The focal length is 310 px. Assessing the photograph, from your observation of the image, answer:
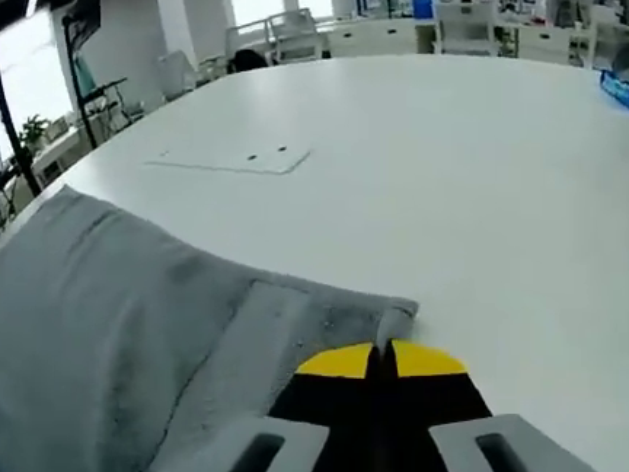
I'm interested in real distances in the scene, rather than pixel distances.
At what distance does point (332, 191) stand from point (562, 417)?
212mm

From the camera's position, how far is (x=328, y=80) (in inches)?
21.47

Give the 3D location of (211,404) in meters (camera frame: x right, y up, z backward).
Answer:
(-0.052, -0.080, -0.126)

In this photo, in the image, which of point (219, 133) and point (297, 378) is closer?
point (297, 378)

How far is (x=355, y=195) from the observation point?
227mm

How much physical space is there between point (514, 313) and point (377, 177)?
0.505ft

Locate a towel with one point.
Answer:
(109, 332)

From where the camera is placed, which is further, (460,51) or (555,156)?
(460,51)

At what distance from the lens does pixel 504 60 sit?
1.674 ft

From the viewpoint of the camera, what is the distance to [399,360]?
9.3cm

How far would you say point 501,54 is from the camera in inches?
67.87

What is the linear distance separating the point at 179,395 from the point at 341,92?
0.463m

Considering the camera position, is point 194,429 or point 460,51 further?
point 460,51

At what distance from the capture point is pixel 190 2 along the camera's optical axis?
305.9 cm

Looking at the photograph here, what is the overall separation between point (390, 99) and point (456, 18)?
7.264 ft

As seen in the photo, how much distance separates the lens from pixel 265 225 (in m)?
0.225

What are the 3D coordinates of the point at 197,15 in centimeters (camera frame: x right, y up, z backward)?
(-180.3, 292.0, -323.0)

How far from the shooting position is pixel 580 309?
109 mm
